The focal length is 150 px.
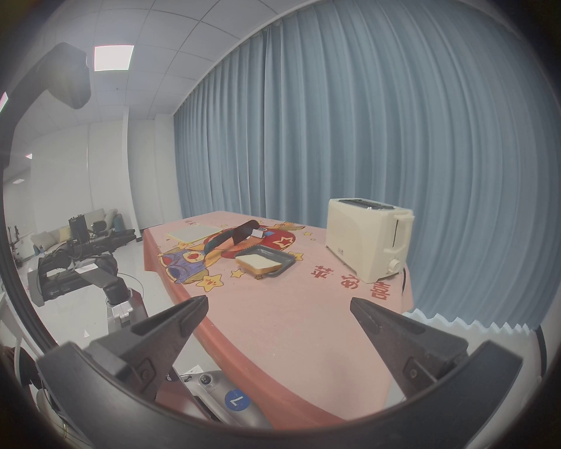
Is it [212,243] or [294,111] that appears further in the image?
[294,111]

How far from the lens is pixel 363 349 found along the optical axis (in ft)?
0.528

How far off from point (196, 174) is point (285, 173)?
1.976 metres

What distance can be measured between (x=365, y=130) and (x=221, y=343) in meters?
1.247

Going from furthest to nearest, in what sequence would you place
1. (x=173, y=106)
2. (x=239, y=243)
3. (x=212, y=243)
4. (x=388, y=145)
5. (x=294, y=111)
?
(x=173, y=106) → (x=294, y=111) → (x=388, y=145) → (x=239, y=243) → (x=212, y=243)

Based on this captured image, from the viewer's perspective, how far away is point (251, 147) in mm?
1452

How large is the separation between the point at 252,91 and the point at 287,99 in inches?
20.70

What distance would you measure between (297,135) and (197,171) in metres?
2.033

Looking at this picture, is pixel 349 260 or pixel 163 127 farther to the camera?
pixel 163 127

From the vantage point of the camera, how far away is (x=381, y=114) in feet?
2.413

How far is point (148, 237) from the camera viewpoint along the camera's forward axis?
0.620 m

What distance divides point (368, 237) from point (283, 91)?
1426 millimetres

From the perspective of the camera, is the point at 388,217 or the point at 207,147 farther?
the point at 207,147

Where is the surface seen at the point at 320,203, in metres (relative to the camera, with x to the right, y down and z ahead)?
(0.321, -0.166, 1.199)

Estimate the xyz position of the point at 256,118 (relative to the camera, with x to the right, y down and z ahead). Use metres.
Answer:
(-0.234, -1.056, 1.322)

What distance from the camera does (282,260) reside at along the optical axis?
420 mm

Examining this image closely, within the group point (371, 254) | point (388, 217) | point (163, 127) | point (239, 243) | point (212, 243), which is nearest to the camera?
point (388, 217)

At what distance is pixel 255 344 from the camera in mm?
185

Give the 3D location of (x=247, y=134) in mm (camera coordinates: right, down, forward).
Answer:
(-348, -940, 1429)

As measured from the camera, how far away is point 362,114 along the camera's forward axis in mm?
818

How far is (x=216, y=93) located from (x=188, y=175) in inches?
65.61

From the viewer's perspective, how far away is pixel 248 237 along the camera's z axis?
0.602 m

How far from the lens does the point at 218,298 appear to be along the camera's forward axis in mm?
275
